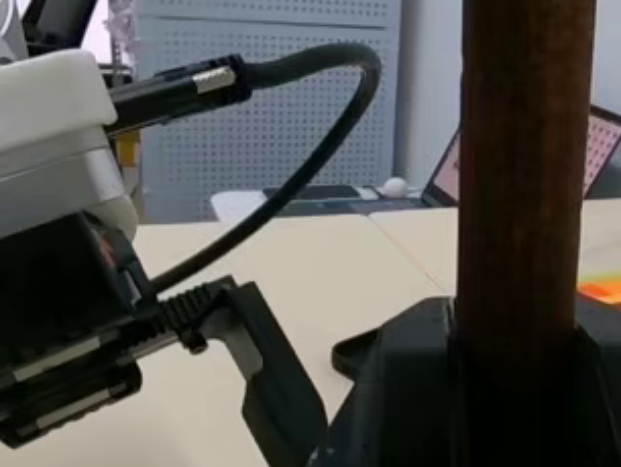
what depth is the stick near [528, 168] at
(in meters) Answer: Looks like 0.072 m.
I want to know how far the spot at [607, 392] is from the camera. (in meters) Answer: It's roughly 0.068 m from the lens.
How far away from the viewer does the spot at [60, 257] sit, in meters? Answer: About 0.162 m.
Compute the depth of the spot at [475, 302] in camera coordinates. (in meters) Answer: Estimated at 0.078 m.
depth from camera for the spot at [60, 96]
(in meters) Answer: That's 0.155 m.
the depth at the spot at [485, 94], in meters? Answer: It's about 0.072 m away.
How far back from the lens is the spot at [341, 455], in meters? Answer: The spot at [341, 455] sits about 0.067 m away.
